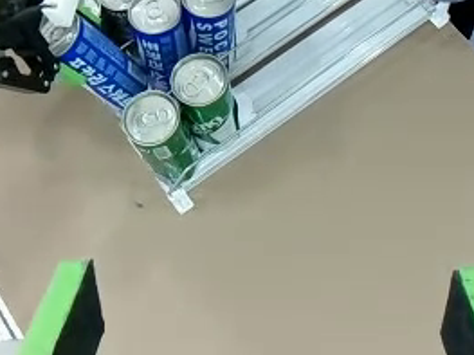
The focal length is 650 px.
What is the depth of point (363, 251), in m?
0.643
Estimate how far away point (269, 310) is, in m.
0.626
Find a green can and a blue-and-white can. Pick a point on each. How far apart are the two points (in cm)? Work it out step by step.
Green can: pixel (152, 118), depth ≈ 56.1 cm
Blue-and-white can: pixel (157, 11), depth ≈ 60.2 cm
Gap in the image plane ≈ 9.9 cm
Depth gap = 60.2 − 56.1 = 4.1 cm
Total distance = √(gap in the image plane² + depth gap²) = √(9.9² + 4.1²) = 10.7 cm
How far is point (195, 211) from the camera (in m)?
0.669
